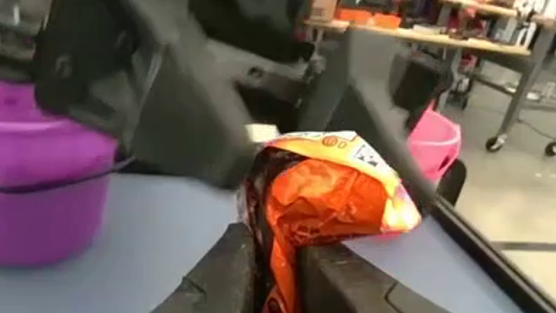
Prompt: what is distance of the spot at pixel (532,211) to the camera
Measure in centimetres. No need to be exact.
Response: 271 centimetres

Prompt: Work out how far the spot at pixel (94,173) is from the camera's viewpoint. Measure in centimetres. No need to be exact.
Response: 32 centimetres

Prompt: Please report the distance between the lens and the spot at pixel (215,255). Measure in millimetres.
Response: 85 millimetres

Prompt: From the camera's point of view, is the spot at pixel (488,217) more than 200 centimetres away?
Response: yes

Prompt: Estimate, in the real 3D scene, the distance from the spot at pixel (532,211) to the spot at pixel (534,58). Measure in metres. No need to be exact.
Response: 1.21 metres

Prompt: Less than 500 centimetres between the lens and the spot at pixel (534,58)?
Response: yes

